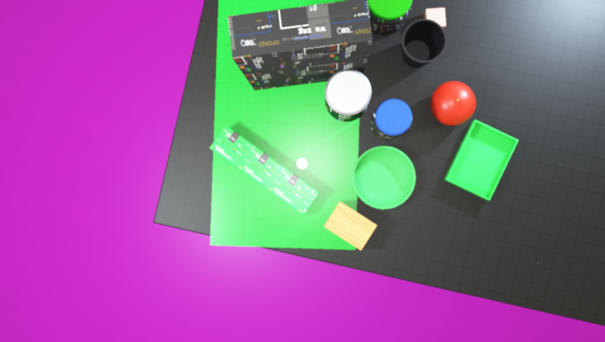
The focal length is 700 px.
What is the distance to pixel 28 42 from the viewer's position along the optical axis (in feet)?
6.930

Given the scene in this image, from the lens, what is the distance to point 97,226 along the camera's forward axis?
82.06 inches

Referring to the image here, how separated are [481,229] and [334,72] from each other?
0.371 meters

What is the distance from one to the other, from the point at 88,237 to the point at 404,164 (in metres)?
1.224

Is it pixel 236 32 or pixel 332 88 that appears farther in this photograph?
pixel 332 88

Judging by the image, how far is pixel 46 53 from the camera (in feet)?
6.919

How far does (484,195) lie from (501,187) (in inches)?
1.30

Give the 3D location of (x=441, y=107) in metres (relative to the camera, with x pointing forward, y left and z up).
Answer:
(1.148, -0.230, 0.104)

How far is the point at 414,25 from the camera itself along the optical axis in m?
1.126

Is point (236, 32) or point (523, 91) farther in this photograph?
point (523, 91)

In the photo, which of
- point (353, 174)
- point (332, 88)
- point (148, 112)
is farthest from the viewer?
point (148, 112)

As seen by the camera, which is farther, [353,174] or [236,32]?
[353,174]

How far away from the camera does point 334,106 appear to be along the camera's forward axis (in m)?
1.104

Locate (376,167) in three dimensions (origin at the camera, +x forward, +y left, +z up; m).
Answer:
(1.204, -0.128, 0.006)

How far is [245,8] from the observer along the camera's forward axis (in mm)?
1227

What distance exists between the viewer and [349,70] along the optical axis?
3.634ft

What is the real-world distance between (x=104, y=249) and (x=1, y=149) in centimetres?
43.7

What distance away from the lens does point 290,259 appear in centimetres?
206.0

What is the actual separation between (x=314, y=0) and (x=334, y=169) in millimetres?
299

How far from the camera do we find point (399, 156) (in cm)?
119.3

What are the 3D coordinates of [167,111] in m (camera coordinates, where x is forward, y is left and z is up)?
(2.089, 0.406, 0.179)

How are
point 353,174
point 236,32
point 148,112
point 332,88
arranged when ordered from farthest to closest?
point 148,112, point 353,174, point 332,88, point 236,32

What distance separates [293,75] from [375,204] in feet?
0.856
